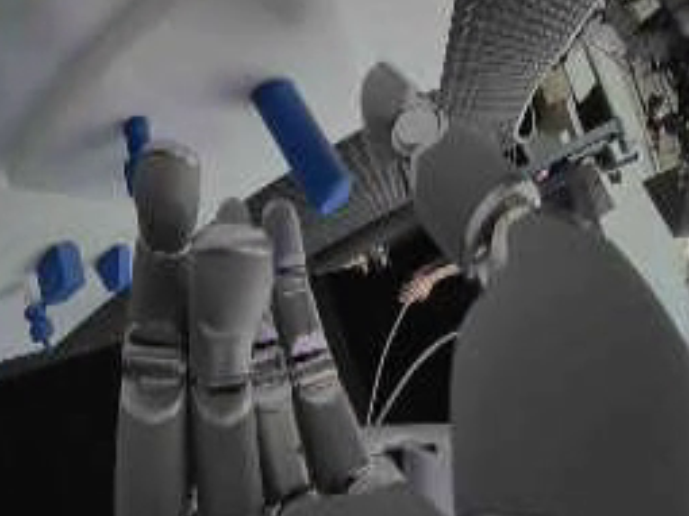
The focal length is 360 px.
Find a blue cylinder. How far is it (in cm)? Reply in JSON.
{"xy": [303, 144], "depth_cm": 11.5}
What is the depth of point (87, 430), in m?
0.382
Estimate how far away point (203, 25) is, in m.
0.083
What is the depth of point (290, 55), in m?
0.118
